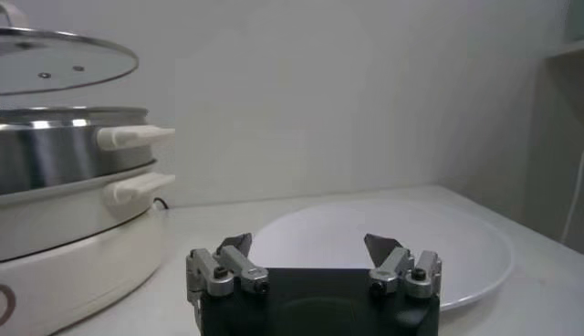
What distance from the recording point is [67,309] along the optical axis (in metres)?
0.293

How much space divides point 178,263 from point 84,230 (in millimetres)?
165

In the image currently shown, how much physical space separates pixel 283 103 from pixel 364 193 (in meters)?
0.287

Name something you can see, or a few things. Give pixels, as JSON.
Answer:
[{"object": "cover", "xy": [63, 57]}]

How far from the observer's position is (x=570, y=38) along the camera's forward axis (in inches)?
26.97

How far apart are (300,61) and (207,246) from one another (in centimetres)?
44.3

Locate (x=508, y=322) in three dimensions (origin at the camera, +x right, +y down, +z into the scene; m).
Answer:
(0.187, 0.134, 0.260)

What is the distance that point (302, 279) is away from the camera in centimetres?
15.3

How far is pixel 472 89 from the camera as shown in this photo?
699 mm

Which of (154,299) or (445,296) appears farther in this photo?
(154,299)

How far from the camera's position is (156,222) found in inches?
16.09

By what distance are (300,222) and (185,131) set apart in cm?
38.6

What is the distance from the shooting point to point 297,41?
667 mm

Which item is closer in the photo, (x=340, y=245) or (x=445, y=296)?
(x=445, y=296)

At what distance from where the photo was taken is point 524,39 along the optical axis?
681 millimetres

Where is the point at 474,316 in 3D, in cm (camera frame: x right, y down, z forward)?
(16.3, 13.4, 26.9)

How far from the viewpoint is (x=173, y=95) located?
694 mm

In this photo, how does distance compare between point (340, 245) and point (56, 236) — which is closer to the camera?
point (56, 236)
